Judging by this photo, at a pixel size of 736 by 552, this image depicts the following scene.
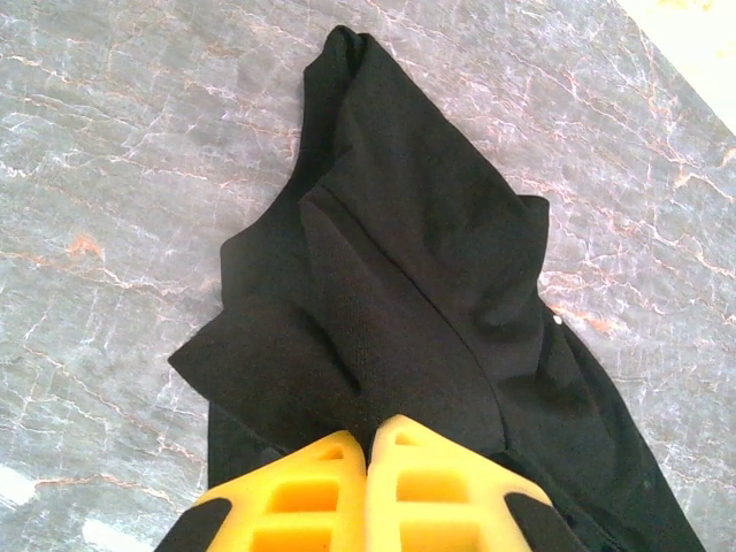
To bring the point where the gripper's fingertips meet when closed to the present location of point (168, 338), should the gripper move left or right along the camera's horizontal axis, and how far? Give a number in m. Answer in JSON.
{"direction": "left", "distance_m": 0.118}

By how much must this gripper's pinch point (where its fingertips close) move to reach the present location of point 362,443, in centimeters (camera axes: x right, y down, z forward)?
(-0.1, -0.4, -1.1)

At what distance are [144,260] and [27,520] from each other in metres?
0.15

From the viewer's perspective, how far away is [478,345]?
30.8 centimetres

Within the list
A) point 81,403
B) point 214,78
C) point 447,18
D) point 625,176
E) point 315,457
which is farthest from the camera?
point 625,176

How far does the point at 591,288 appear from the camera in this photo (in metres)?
0.37

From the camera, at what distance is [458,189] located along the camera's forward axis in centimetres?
32.1

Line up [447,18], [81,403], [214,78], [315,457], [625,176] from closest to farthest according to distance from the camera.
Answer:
1. [315,457]
2. [81,403]
3. [214,78]
4. [447,18]
5. [625,176]

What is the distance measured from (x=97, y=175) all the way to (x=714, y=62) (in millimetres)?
514

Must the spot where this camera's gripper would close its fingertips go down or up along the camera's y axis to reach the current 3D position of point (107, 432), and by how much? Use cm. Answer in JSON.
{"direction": "down", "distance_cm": 5.5}

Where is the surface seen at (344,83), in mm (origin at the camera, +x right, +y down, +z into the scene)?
(-12, -132, 306)

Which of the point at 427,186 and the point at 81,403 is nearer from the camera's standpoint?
the point at 81,403

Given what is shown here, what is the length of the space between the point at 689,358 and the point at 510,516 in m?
0.44

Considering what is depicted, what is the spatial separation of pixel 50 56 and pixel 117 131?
5.4 centimetres

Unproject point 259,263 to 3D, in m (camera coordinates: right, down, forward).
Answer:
(-0.064, -0.008, 0.280)

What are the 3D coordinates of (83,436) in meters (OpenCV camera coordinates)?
(-0.158, 0.090, 0.254)

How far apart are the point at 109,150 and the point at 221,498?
0.858ft

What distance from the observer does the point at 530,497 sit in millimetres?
63

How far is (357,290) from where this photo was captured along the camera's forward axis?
27.7 centimetres

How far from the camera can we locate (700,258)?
41.1 centimetres

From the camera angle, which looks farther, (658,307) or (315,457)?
(658,307)

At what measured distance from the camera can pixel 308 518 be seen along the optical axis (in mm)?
61

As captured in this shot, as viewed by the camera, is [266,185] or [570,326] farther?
[570,326]

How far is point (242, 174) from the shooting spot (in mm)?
289

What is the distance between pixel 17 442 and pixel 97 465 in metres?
0.04

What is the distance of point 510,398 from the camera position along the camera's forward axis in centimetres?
31.2

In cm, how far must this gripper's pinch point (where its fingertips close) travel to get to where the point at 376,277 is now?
19.8
